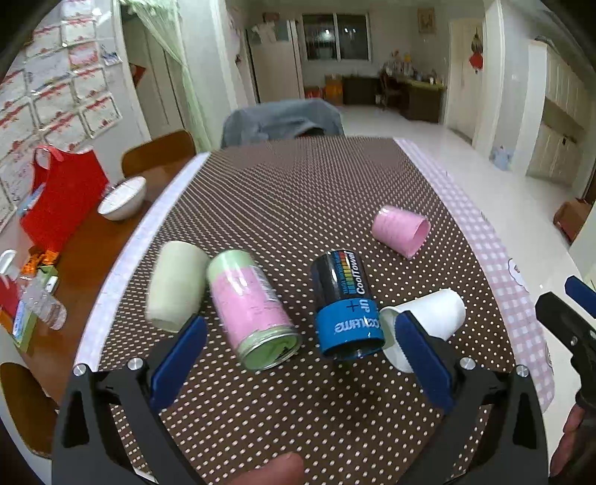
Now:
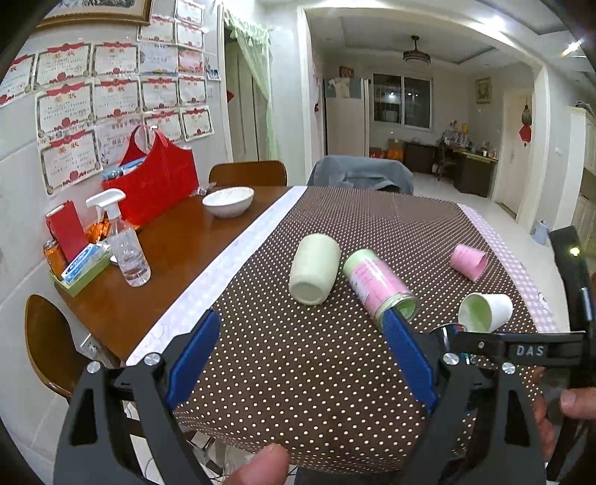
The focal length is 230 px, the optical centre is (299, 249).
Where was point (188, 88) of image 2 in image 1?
[85, 83]
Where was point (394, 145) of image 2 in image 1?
[331, 82]
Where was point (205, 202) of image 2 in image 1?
[101, 210]
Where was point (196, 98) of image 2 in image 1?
[95, 89]
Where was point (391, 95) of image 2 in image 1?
[324, 33]
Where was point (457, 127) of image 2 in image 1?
[399, 57]
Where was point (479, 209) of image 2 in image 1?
[429, 137]
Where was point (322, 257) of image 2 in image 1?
[175, 279]
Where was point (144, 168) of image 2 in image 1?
[46, 192]
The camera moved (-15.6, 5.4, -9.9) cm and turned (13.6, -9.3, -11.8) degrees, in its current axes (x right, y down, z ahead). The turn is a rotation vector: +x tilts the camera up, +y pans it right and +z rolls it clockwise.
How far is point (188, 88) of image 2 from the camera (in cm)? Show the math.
Match in image 1: (85, 83)
Lens distortion: too large to triangulate
Estimated depth: about 95.8 cm
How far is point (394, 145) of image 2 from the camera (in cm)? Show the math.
Match in image 1: (331, 82)
Lens distortion: too large to triangulate
Estimated depth: about 426.0 cm
